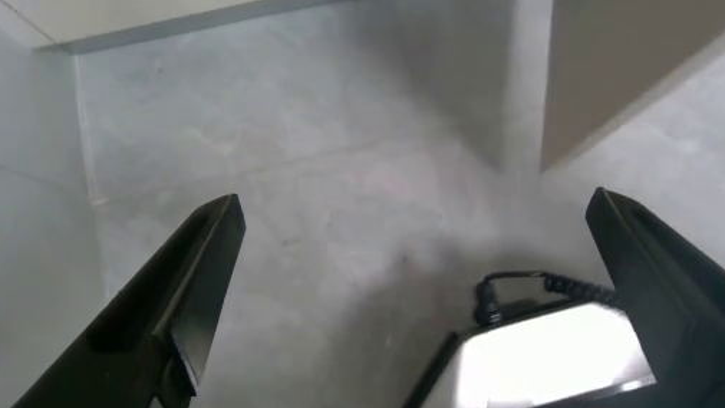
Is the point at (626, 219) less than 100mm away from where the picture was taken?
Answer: No.
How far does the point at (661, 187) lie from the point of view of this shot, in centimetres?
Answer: 70.1cm.
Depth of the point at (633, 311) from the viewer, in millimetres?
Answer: 115mm.
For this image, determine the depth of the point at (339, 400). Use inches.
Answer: 26.3in.
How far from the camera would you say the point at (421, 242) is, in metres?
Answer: 0.698m.
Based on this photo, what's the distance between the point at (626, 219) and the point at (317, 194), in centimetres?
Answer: 60.9cm.
